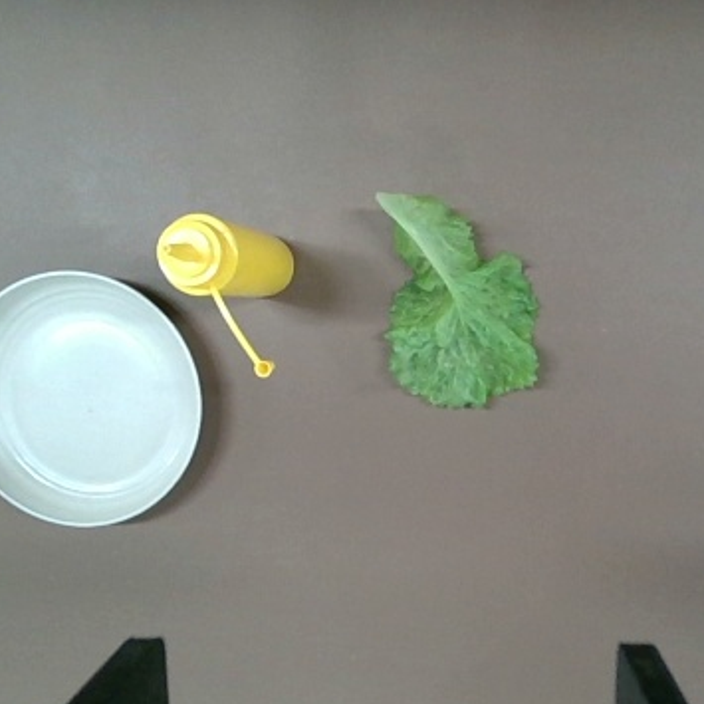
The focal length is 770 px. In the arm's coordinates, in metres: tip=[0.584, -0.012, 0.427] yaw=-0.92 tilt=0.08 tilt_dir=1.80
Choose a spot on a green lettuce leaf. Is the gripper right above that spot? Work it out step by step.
Green lettuce leaf: at (459, 310)
Going straight down, the gripper lands at: (472, 414)
Offset right in the picture ≈ -0.008 m
Offset up in the picture ≈ 0.079 m
Picture right, in the arm's axes = (cos(yaw), sin(yaw)) = (cos(-0.92), sin(-0.92)) = (0.606, -0.796)
Picture up, in the arm's axes = (-sin(yaw), cos(yaw)) = (0.796, 0.606)
Move = offset right × picture right + offset up × picture up = -0.008 × (0.606, -0.796) + 0.079 × (0.796, 0.606) = (0.058, 0.054) m
Goal = tip + move = (0.584, -0.012) + (0.058, 0.054) = (0.642, 0.042) m
Length of the move = √(0.058² + 0.054²) = 0.079 m
Lined up (within 0.02 m)? 0.079 ≥ 0.02, so no
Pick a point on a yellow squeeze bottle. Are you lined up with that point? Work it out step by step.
Yellow squeeze bottle: at (225, 258)
Going straight down, the gripper lands at: (472, 414)
Offset right in the picture ≈ -0.136 m
Offset up in the picture ≈ 0.110 m
Picture right, in the arm's axes = (cos(yaw), sin(yaw)) = (cos(-0.92), sin(-0.92)) = (0.606, -0.796)
Picture up, in the arm's axes = (-sin(yaw), cos(yaw)) = (0.796, 0.606)
Move = offset right × picture right + offset up × picture up = -0.136 × (0.606, -0.796) + 0.110 × (0.796, 0.606) = (0.005, 0.175) m
Goal = tip + move = (0.584, -0.012) + (0.005, 0.175) = (0.589, 0.163) m
Length of the move = √(0.005² + 0.175²) = 0.175 m
Lined up (within 0.02 m)? 0.175 ≥ 0.02, so no
